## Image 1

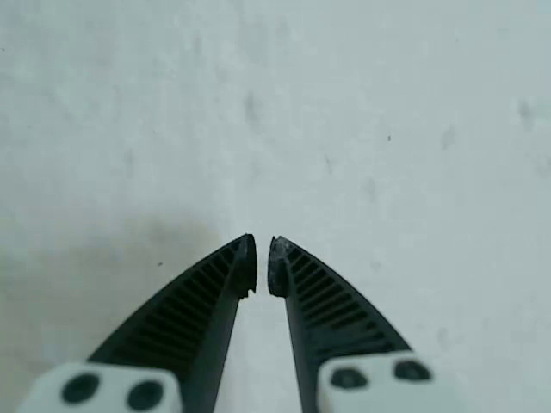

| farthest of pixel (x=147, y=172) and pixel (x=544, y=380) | pixel (x=544, y=380) |
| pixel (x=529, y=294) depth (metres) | 0.20 |
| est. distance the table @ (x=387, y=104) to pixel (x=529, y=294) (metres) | 0.12 |
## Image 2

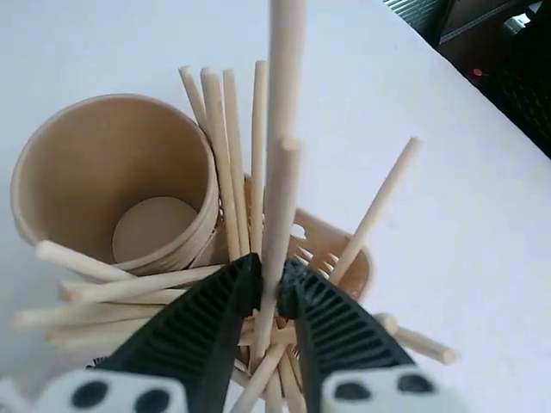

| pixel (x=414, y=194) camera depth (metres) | 0.36 |
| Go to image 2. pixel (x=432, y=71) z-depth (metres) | 0.41 |
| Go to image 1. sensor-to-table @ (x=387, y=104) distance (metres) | 0.19 |
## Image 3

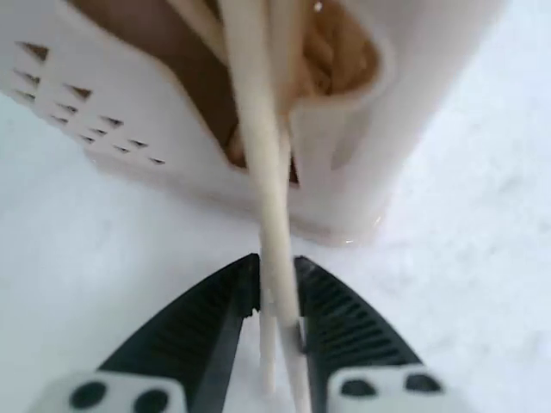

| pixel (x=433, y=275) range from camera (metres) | 0.17 |
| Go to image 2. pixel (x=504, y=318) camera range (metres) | 0.33 |
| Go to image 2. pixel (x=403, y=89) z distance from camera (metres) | 0.40 |
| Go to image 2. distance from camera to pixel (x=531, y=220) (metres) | 0.36 |
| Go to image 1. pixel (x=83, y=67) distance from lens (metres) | 0.14 |
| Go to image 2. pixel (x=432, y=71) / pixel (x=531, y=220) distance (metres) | 0.17 |
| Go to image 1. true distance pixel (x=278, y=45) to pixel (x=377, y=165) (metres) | 0.07 |
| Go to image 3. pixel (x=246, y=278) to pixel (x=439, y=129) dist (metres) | 0.12 |
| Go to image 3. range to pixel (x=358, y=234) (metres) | 0.17 |
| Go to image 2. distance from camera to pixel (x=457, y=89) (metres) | 0.40 |
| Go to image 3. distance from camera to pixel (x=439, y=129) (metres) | 0.18 |
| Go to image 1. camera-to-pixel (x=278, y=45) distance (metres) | 0.17 |
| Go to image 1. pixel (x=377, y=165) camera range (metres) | 0.18 |
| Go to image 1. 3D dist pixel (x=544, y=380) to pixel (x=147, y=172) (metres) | 0.22 |
